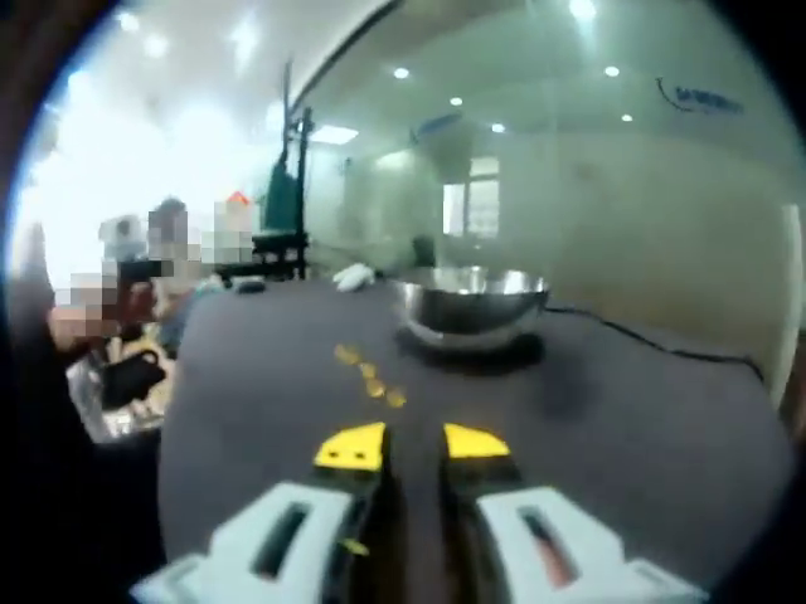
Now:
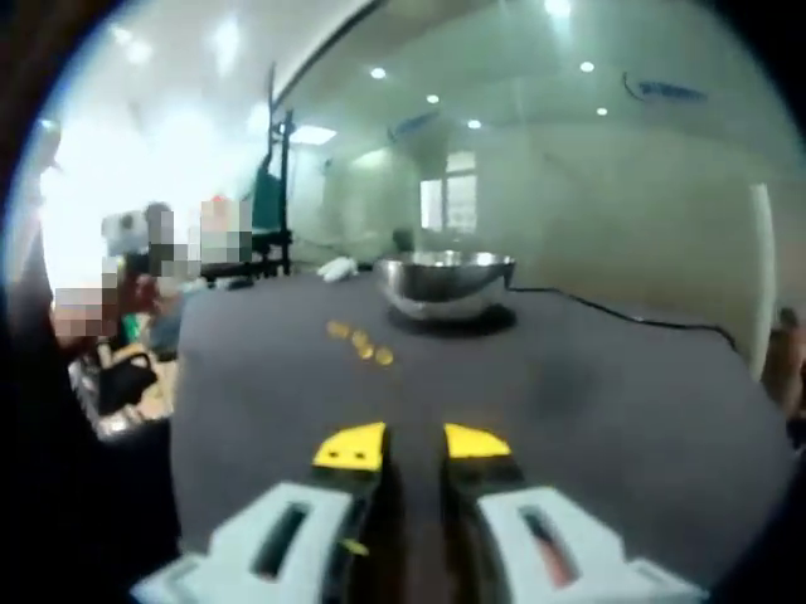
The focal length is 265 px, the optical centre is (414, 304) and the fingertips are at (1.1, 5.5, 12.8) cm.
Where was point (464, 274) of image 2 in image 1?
[492, 303]
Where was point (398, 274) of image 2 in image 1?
[416, 299]
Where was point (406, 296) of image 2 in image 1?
[424, 323]
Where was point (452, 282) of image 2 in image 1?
[478, 311]
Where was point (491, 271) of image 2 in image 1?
[524, 300]
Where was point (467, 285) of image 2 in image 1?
[496, 315]
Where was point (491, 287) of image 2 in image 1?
[523, 319]
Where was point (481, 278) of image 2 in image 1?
[512, 308]
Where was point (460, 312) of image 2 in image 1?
[484, 344]
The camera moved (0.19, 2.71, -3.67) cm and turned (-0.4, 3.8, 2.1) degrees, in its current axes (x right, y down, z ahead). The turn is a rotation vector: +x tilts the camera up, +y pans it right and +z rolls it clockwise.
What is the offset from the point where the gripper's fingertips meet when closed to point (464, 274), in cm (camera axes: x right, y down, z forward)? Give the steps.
Match in image 1: (492, 303)
Lens distortion: small
Corrected for the turn = (492, 303) rotated by (0.4, -3.8, -2.1) degrees = (473, 299)
Parallax in y = 299 - 274 = 25 px
Pixels from centre = 299 - 304 = -5 px
Depth = (focal length * move down - pixels from centre * move ahead) / parallax = (265 * 2.71 - (-5) * (-3.67)) / 25 = (718.15 - 18.35) / 25 = 699.8 / 25 = 28.0 cm
Right of the camera = (x - centre x) * depth / focal length = (464 - 414) * 28.0 / 265 = 5.3 cm
Down from the camera = (y - centre y) * depth / focal length = (274 - 304) * 28.0 / 265 = -3.2 cm
From the fingertips = (right, down, depth) - fingertips = (5.3, -3.2, 28.0) - (1.1, 5.5, 12.8) = (4.2, -8.7, 15.2) cm
Between the fingers? no
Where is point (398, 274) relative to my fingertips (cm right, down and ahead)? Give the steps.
Match in image 1: (416, 299)
Lens distortion: small
Corrected for the turn = (416, 299) rotated by (0.4, -3.8, -2.1) degrees = (398, 297)
Parallax in y = 297 - 274 = 23 px
Pixels from centre = 297 - 304 = -7 px
Depth = (focal length * move down - pixels from centre * move ahead) / parallax = (265 * 2.71 - (-7) * (-3.67)) / 23 = (718.15 - 25.69) / 23 = 692.46 / 23 = 30.1 cm
Right of the camera = (x - centre x) * depth / focal length = (398 - 414) * 30.1 / 265 = -1.8 cm
Down from the camera = (y - centre y) * depth / focal length = (274 - 304) * 30.1 / 265 = -3.4 cm
From the fingertips = (right, down, depth) - fingertips = (-1.8, -3.4, 30.1) - (1.1, 5.5, 12.8) = (-2.9, -8.9, 17.3) cm
Between the fingers? no
